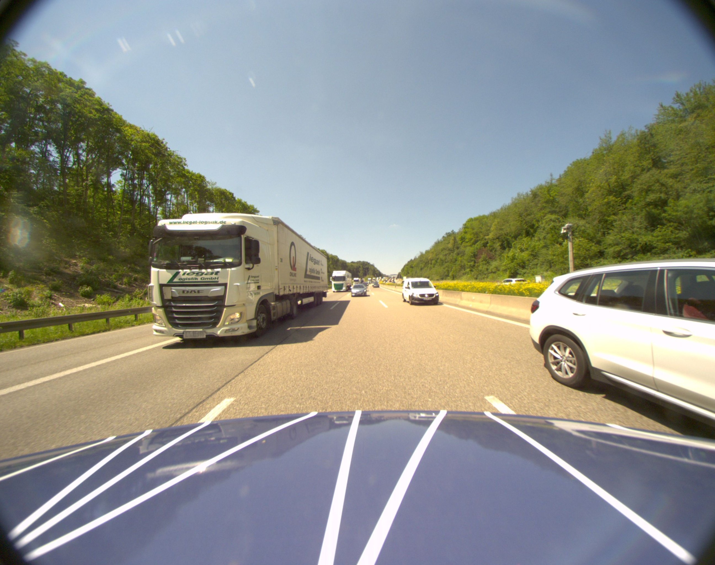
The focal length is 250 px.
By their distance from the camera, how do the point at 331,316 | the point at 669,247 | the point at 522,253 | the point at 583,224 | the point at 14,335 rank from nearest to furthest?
the point at 14,335
the point at 331,316
the point at 669,247
the point at 583,224
the point at 522,253

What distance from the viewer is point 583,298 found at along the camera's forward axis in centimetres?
368

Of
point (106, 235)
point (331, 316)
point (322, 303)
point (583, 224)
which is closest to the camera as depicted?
point (331, 316)

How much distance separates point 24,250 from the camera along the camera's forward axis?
22.3 meters

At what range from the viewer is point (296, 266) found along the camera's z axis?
38.6 feet

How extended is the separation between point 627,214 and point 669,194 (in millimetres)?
6111

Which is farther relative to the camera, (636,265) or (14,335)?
(636,265)

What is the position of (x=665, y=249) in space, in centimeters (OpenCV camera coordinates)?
(3690, -427, 3019)

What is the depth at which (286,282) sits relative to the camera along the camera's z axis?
33.3 ft

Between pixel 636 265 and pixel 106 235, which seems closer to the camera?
pixel 636 265

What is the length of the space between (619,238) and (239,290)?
46992mm

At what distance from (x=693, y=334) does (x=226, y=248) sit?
7.97 m

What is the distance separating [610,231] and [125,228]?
255 ft

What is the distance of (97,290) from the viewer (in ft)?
69.7

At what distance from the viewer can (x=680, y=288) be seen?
3086 mm

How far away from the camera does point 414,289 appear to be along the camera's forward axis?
17.8 meters

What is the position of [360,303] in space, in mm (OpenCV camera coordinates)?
(136, 1444, 19903)

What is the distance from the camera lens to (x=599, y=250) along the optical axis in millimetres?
36989

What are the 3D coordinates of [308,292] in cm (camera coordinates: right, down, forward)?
(-286, 43, 1434)

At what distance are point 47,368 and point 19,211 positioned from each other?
32.8 metres

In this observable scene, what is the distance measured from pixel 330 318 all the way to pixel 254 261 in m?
5.34

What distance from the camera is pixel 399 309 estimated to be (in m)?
14.5

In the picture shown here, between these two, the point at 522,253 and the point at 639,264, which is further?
the point at 522,253
